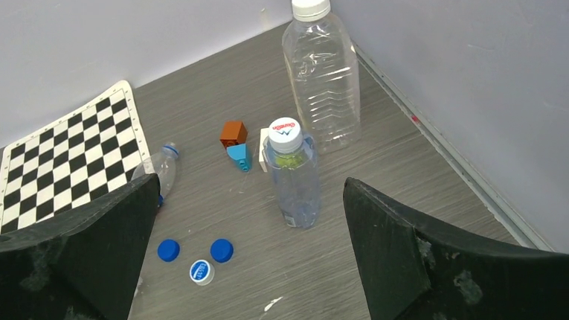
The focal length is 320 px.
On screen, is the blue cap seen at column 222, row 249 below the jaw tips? yes
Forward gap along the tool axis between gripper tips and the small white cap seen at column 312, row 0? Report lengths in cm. 25.3 cm
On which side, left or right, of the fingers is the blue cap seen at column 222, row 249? left
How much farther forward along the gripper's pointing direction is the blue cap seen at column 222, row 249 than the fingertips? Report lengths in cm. 8.7 cm
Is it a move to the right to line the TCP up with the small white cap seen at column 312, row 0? yes
